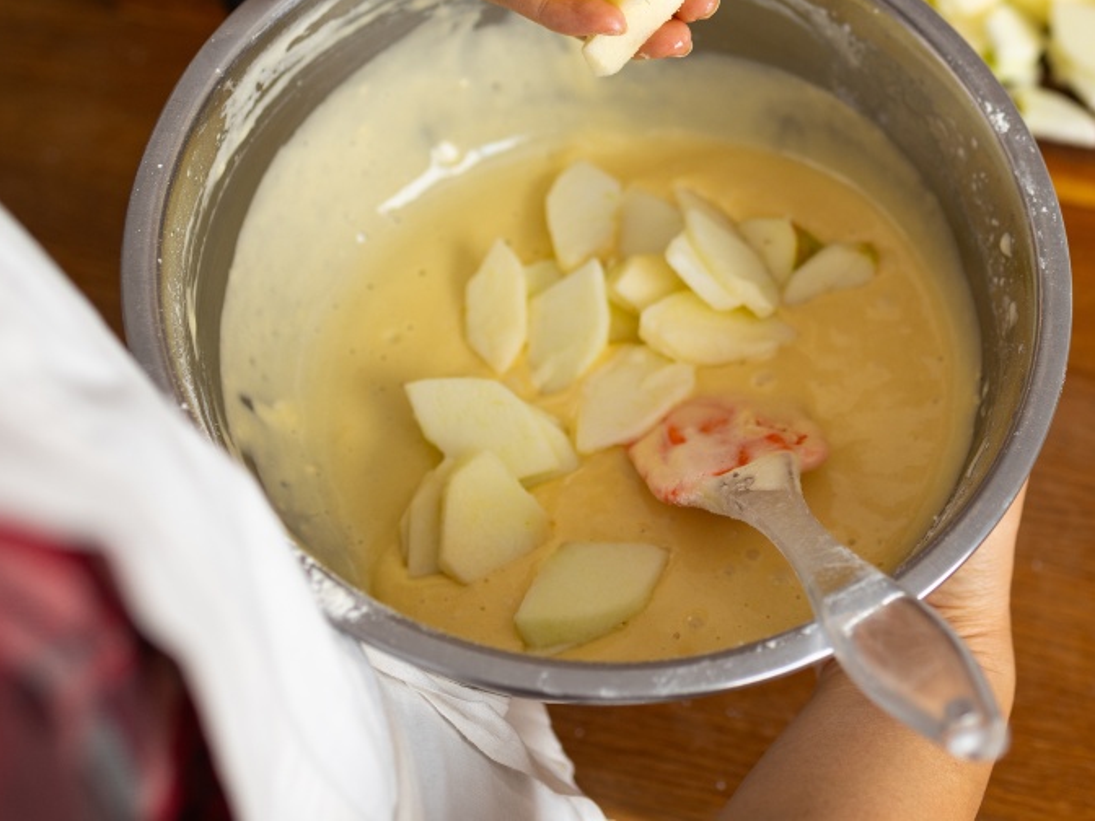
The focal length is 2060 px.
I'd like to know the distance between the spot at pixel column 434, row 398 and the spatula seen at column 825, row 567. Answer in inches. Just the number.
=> 6.1
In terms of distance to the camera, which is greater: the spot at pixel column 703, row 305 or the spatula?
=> spot at pixel column 703, row 305
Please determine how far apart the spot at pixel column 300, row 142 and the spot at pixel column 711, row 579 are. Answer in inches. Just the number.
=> 7.4
